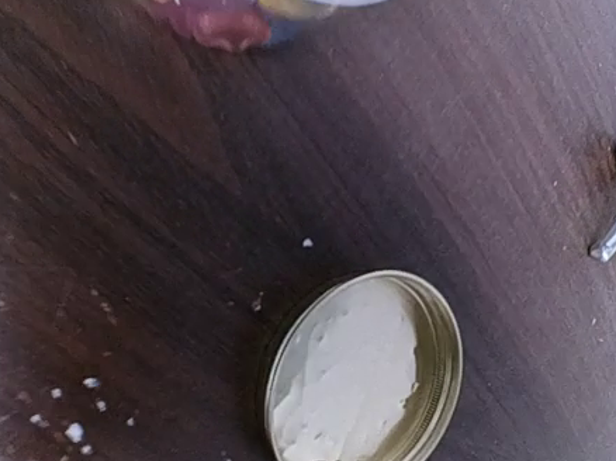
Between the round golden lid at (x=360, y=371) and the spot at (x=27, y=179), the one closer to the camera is the spot at (x=27, y=179).
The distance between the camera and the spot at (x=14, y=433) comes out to 10.4cm.
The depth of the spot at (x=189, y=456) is 13.1cm.
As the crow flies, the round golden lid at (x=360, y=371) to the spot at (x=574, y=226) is 17.2cm.
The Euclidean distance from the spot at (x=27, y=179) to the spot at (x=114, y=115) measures 2.9cm.
